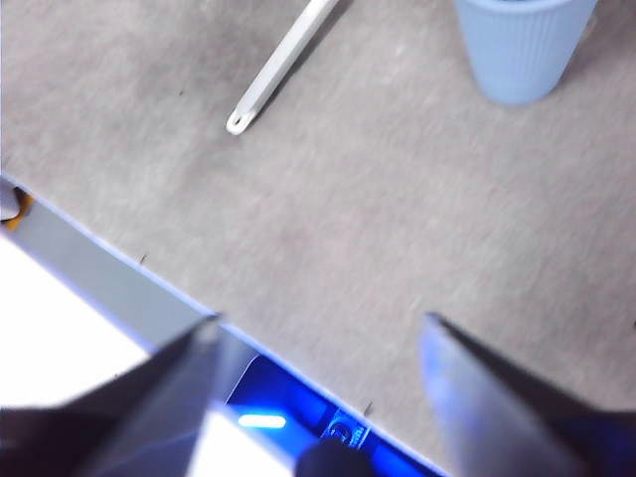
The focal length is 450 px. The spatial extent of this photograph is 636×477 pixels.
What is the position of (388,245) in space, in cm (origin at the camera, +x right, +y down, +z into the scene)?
(4.3, 0.6, 30.9)

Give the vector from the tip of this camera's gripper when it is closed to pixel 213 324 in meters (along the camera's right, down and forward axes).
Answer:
(-0.030, -0.003, -0.014)

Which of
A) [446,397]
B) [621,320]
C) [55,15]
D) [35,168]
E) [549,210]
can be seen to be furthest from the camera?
[55,15]

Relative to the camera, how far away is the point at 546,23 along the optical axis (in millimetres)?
208

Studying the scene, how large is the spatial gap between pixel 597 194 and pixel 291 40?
25.8cm

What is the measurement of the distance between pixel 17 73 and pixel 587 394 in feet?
2.017

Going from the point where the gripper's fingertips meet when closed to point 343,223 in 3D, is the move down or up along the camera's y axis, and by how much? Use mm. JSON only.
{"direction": "up", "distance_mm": 36}

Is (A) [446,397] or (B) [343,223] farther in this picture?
(B) [343,223]

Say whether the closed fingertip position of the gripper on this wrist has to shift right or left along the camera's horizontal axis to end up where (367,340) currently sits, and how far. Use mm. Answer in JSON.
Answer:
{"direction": "right", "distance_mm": 27}

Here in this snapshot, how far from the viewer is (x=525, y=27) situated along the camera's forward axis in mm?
212

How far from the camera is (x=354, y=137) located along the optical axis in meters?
0.342

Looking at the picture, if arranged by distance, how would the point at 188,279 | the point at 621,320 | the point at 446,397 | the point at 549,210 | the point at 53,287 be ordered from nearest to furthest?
the point at 446,397
the point at 621,320
the point at 549,210
the point at 188,279
the point at 53,287

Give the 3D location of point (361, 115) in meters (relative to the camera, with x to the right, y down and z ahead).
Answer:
(0.027, -0.094, 0.345)

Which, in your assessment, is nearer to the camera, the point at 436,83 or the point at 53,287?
the point at 436,83

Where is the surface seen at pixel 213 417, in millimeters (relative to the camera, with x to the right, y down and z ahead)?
(-78, 126, 312)

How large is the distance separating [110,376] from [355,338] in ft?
0.651

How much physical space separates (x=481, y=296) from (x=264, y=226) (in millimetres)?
164

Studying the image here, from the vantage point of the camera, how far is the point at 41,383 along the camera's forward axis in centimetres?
37.0

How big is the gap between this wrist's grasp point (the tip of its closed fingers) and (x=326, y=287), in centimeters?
18.1

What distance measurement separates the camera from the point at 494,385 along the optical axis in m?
0.092

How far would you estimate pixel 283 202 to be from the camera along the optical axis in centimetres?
34.5

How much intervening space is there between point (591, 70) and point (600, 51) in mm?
15

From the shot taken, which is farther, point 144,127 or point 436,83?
point 144,127

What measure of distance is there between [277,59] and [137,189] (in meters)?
0.166

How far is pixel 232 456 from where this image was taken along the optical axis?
30.0cm

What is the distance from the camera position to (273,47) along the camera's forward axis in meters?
0.393

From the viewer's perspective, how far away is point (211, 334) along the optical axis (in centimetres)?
11.6
